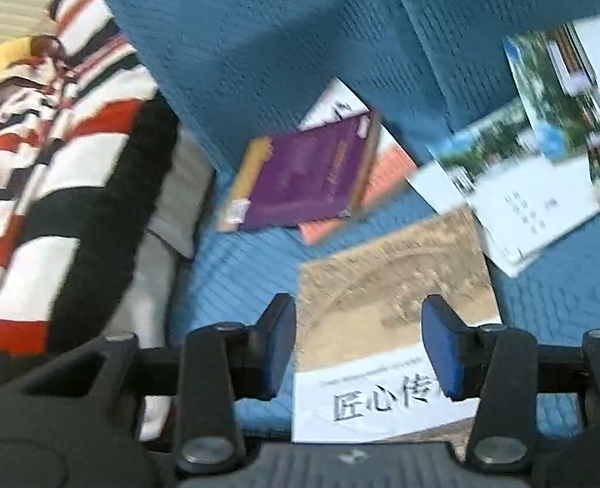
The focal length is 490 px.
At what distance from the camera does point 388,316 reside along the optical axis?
1.370 ft

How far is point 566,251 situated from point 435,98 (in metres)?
0.251

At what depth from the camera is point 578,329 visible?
0.328 meters

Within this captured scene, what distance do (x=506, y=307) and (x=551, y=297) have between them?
0.037 m

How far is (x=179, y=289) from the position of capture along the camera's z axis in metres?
0.611

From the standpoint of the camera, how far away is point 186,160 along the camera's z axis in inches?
27.25

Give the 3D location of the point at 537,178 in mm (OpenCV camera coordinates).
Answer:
(220, -58, 427)

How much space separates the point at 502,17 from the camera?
45.3cm

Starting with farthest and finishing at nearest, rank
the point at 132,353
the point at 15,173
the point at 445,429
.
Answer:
the point at 15,173 > the point at 445,429 > the point at 132,353

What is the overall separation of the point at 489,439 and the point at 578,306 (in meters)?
0.336

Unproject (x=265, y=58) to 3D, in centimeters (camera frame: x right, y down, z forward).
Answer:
(-4.4, -22.0, 57.3)

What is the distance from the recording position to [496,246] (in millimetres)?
411

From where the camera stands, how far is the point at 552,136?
43.5 cm

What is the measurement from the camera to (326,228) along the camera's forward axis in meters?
0.523

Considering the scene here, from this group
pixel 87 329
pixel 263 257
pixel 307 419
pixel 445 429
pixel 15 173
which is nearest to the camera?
pixel 445 429

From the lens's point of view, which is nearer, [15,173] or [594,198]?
[594,198]

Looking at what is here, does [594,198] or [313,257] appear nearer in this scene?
[594,198]

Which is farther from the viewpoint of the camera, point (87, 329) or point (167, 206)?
point (167, 206)

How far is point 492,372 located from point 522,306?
1.050ft

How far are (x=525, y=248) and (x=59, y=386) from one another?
1.270ft

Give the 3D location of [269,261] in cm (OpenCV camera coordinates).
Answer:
(-3.3, 2.0, 55.7)

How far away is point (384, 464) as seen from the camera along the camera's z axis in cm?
5.7

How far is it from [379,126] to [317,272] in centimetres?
19.0
